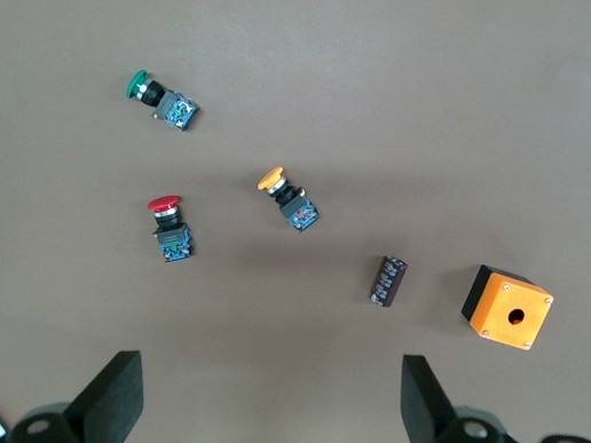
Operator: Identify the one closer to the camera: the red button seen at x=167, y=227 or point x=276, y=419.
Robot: The red button seen at x=167, y=227, by the look of it.
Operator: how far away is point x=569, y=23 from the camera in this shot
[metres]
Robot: 0.517 metres, roughly.
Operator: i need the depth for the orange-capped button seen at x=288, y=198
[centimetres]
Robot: Maybe 54.5 centimetres.
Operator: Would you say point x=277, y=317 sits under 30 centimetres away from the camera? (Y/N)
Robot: N.
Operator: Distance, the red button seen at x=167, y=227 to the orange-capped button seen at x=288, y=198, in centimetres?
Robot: I get 15.4 centimetres.
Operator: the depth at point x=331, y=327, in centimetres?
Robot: 61.7 centimetres or so.
